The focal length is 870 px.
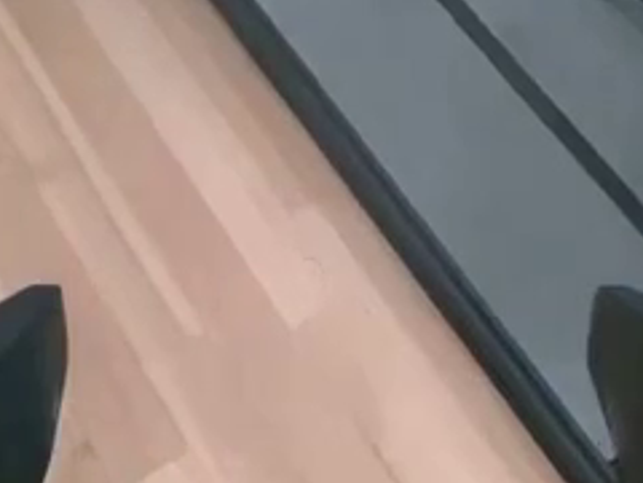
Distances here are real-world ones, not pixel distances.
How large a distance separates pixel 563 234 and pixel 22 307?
1.867 metres

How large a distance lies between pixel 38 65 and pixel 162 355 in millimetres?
215

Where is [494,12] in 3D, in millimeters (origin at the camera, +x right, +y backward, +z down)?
(420, -2163, -566)

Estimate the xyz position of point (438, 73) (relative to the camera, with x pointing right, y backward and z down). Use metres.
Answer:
(0.258, -1.985, -0.381)

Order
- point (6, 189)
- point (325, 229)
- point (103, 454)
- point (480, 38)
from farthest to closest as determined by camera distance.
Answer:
point (480, 38) > point (325, 229) > point (6, 189) > point (103, 454)

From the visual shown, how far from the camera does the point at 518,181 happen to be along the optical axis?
190.9 cm

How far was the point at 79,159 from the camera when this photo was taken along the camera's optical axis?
537mm

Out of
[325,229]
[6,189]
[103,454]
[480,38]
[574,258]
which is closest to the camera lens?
[103,454]

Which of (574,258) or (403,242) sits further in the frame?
(574,258)

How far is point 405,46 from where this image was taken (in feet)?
6.511

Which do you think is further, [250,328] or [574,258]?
[574,258]

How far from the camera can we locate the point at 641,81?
2.231 m

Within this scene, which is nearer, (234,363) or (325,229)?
(234,363)

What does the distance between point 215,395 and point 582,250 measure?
1.511 m

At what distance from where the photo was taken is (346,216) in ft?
1.950

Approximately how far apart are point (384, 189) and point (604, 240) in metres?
1.434

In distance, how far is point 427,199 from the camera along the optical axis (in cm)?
178.8

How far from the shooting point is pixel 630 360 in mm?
99

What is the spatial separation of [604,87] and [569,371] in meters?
0.799

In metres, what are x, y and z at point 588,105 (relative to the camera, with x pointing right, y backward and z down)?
(0.624, -2.113, -0.324)

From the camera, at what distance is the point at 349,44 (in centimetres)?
192.5

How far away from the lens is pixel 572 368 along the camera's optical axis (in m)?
1.716

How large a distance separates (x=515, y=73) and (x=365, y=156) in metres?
1.570
